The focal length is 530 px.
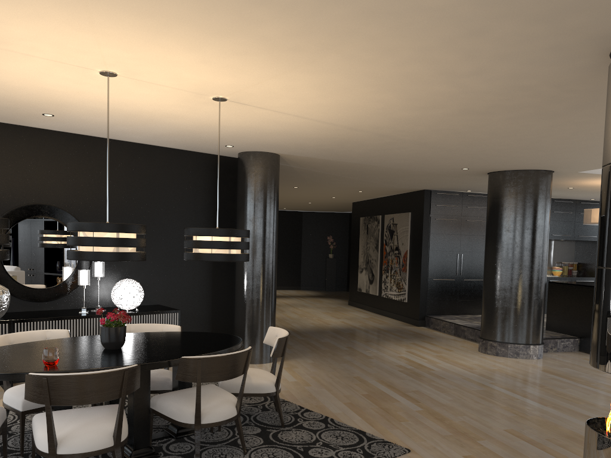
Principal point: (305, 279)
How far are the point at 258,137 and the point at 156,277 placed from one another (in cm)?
218

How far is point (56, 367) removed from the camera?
325cm

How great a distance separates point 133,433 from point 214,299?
3.53 meters

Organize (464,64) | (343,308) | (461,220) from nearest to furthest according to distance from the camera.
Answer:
1. (464,64)
2. (461,220)
3. (343,308)

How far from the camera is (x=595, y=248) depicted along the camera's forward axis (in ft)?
38.9

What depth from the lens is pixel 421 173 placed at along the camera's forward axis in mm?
8258

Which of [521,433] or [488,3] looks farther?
[521,433]

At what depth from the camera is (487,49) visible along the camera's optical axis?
307cm

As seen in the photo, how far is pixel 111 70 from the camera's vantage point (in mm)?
3645

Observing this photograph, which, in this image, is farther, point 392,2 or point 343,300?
point 343,300

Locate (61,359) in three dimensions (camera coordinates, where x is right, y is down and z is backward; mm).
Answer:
(-1596, 527, -3448)

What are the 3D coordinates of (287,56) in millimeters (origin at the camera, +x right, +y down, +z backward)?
(-110, -1391, -3290)

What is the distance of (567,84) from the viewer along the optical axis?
12.0ft

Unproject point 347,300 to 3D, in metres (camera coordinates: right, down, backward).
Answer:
(1.23, 0.61, -15.36)

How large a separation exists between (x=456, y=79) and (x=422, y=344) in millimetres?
5585

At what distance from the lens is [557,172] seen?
7.67 meters

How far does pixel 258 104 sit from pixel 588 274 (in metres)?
10.3

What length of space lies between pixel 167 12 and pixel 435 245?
336 inches

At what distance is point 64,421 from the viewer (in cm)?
324

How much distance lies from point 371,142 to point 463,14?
129 inches

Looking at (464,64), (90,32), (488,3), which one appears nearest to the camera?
(488,3)

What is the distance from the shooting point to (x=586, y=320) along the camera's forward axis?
27.1 ft
